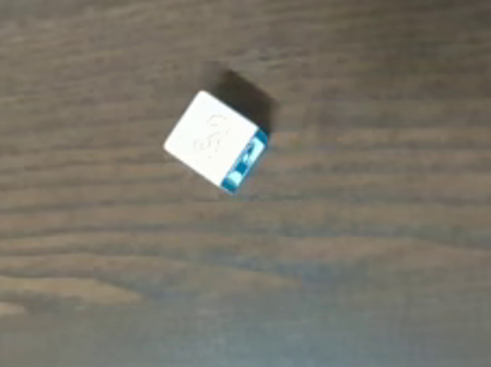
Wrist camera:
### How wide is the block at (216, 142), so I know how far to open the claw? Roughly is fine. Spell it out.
Four centimetres

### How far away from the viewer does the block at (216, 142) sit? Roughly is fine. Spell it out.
Thirty centimetres

